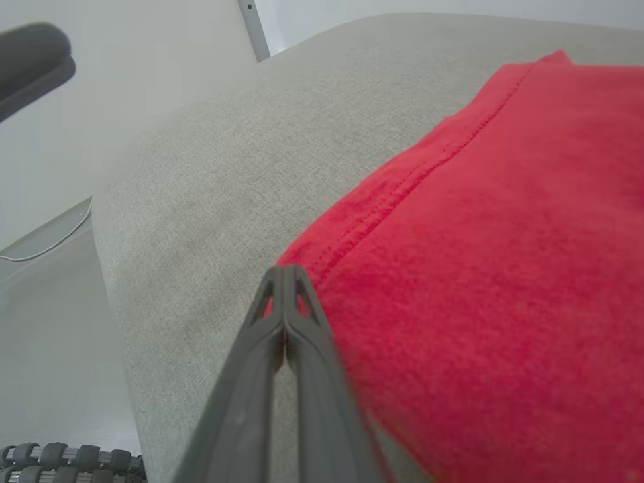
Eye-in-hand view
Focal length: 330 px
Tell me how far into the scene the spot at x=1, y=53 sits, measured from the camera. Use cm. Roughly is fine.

About 11 cm from the camera.

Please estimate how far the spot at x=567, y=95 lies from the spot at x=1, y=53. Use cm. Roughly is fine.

21 cm

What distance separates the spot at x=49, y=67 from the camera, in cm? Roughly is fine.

About 12 cm.

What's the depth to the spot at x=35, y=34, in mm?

I'd estimate 109 mm.

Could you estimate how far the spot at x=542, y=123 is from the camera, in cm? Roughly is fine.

Somewhere near 14 cm.

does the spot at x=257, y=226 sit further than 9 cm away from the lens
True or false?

true

